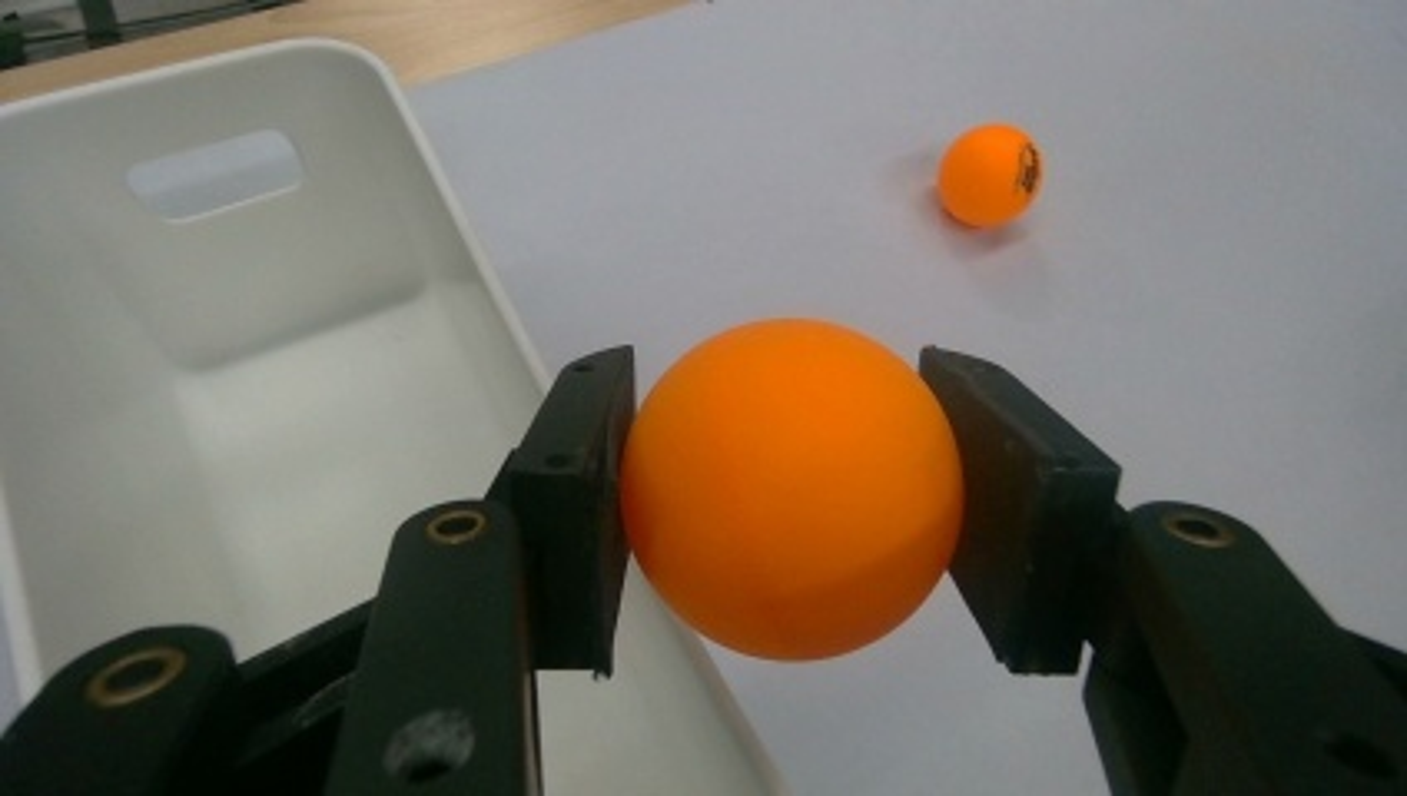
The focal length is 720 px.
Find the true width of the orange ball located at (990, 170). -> 1.5 in.
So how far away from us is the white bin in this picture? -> 9.4 in.
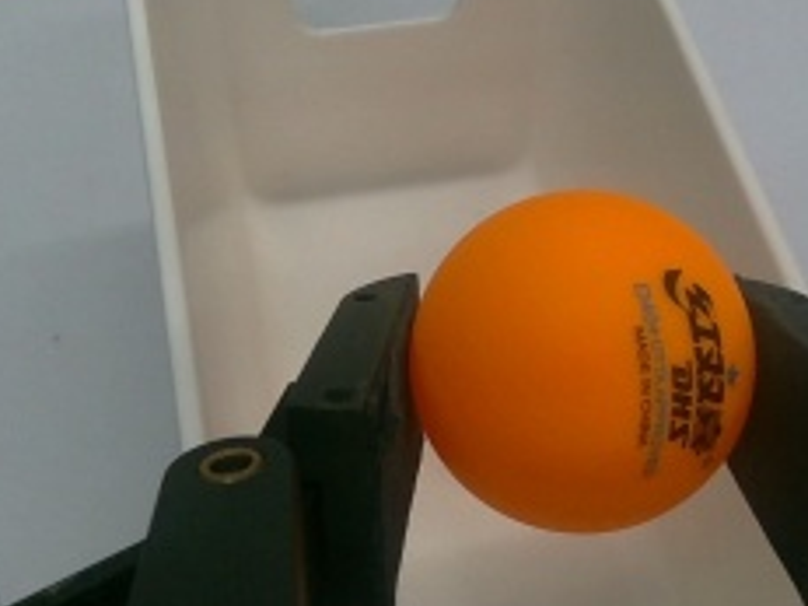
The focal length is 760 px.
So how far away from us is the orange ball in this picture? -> 3.3 in.
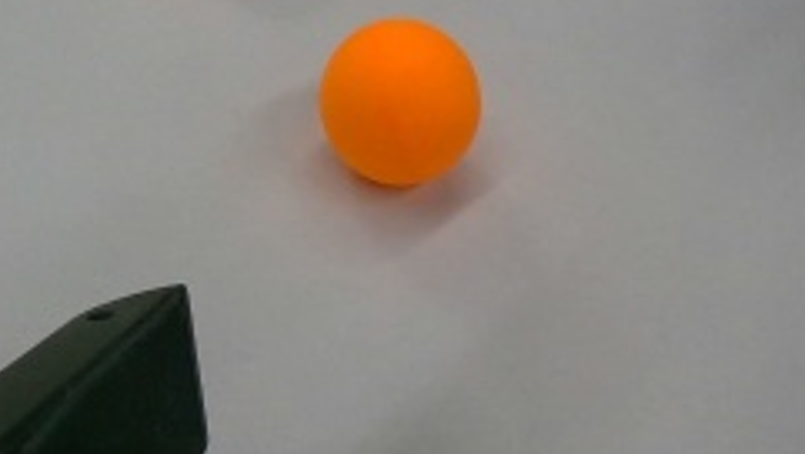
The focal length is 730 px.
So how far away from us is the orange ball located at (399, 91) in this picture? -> 6.6 in.
